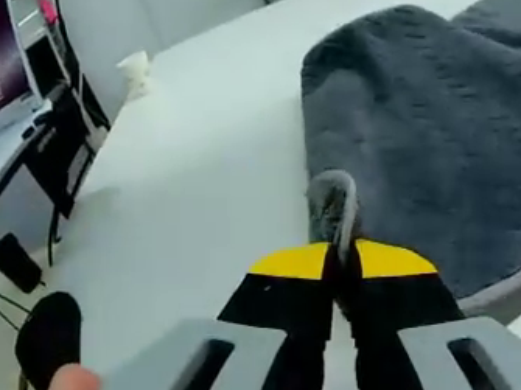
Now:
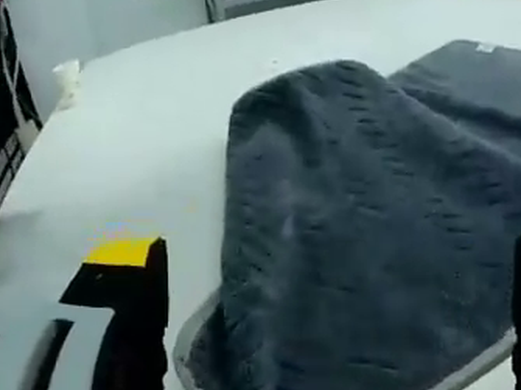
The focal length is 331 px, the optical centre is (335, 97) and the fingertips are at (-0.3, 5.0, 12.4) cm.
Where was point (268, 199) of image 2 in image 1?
[344, 133]
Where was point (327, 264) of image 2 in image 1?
[403, 181]
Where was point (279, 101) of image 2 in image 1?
[345, 49]
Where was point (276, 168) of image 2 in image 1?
[349, 107]
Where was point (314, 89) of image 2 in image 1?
[378, 33]
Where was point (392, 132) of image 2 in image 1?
[455, 63]
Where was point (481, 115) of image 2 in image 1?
out of view
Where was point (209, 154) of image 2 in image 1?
[283, 108]
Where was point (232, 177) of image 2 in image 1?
[309, 122]
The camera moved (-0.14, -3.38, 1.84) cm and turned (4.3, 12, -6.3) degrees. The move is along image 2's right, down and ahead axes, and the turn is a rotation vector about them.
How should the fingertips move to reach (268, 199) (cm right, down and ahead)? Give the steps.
In image 1: (344, 133)
Lens distortion: too large to triangulate
Estimated depth ≈ 24.9 cm
Right of the camera ≈ -5.3 cm
Down from the camera ≈ 8.1 cm
Offset = (right, down, depth) - fingertips = (-5.3, 8.1, 24.9) - (-0.3, 5.0, 12.4) = (-5.0, 3.1, 12.5) cm
If I closed now, would that point be between the fingertips? no
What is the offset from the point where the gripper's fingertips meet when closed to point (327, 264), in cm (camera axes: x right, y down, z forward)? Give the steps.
In image 1: (403, 181)
Lens distortion: too large to triangulate
Estimated depth ≈ 19.1 cm
Right of the camera ≈ -0.5 cm
Down from the camera ≈ 10.7 cm
Offset = (right, down, depth) - fingertips = (-0.5, 10.7, 19.1) - (-0.3, 5.0, 12.4) = (-0.2, 5.7, 6.7) cm
If I closed now, would that point be between the fingertips? no
